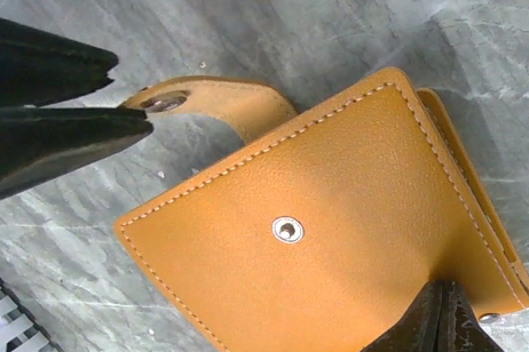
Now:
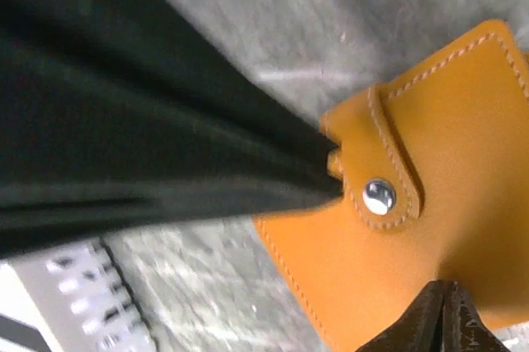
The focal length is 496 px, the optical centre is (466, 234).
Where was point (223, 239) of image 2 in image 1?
[108, 267]
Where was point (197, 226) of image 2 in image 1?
[76, 256]
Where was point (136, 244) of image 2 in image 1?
[9, 275]
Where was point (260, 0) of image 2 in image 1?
[108, 26]
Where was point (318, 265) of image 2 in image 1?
[206, 294]
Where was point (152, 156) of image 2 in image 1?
moved
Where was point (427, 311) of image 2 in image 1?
on the gripper
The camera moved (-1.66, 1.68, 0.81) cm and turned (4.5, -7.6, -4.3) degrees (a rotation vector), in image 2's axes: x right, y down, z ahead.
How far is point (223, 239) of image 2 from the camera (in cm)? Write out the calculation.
In image 1: (108, 267)
Lens distortion: too large to triangulate
Depth by eye ≈ 19.7 cm
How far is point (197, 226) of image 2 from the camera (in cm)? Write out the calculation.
In image 1: (76, 256)
Lens distortion: too large to triangulate
Depth by eye ≈ 20.0 cm
